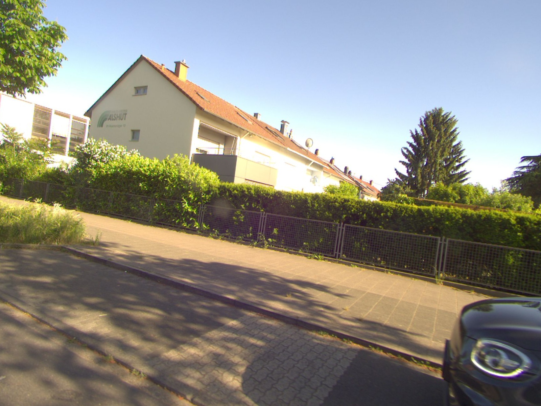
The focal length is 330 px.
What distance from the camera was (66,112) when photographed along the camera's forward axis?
41.0m

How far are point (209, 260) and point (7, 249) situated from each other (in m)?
4.00

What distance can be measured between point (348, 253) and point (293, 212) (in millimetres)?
1986

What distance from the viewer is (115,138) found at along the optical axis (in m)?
21.7

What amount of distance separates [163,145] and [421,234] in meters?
15.3

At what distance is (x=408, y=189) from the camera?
4497 cm

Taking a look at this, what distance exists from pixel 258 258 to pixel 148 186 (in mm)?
6718

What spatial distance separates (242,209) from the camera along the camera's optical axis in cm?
1096

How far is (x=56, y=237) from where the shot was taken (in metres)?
7.30

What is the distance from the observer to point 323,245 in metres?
9.62

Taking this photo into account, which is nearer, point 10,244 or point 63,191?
point 10,244

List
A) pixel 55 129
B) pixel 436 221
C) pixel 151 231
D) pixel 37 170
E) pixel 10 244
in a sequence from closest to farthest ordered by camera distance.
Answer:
pixel 10 244
pixel 436 221
pixel 151 231
pixel 37 170
pixel 55 129

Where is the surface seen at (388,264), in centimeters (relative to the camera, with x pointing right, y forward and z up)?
(312, 889, -157)

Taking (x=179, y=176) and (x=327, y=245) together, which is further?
(x=179, y=176)

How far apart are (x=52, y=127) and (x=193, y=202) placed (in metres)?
37.5

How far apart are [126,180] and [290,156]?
55.0 feet

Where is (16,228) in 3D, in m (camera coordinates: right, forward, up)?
(-5.38, 6.90, -0.52)

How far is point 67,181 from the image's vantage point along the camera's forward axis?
52.5ft

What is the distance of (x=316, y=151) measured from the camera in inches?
1916

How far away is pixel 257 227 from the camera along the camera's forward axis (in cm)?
1098

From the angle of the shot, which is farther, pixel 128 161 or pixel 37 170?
pixel 37 170

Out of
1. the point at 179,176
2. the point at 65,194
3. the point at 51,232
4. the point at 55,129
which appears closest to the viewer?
the point at 51,232

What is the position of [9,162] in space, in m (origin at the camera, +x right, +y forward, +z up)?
(-14.78, 18.61, 2.23)
